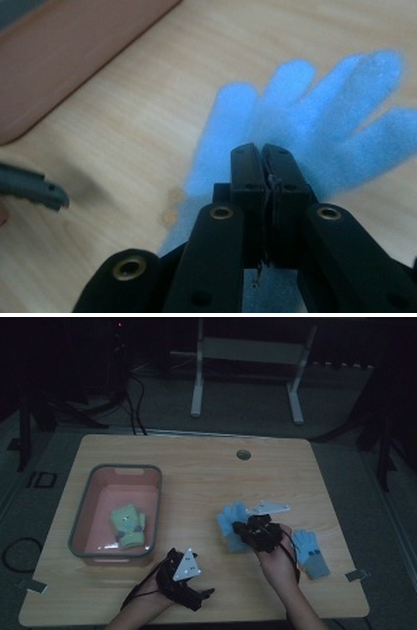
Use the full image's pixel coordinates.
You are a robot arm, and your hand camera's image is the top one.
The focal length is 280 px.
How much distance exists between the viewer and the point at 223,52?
0.836ft

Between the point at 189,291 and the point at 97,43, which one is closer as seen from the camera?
the point at 189,291

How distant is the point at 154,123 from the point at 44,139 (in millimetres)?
91

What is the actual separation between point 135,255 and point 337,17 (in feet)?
0.919

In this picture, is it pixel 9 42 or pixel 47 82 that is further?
pixel 47 82

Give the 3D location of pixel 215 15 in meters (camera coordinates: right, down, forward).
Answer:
(0.008, -0.142, 0.283)

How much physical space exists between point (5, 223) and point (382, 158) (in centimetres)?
26.0

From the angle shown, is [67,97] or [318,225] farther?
[67,97]

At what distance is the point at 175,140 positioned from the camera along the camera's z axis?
21.7cm

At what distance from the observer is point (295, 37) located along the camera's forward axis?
25.1cm

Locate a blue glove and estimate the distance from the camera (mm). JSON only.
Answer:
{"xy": [319, 123], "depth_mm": 179}

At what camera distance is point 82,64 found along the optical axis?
0.818ft

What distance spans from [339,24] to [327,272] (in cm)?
25.9

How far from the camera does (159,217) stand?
0.189m

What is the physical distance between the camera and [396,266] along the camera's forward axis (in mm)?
52

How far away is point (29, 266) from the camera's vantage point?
188 millimetres

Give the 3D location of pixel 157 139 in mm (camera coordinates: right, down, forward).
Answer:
(-39, -13, 220)

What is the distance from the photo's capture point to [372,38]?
235mm
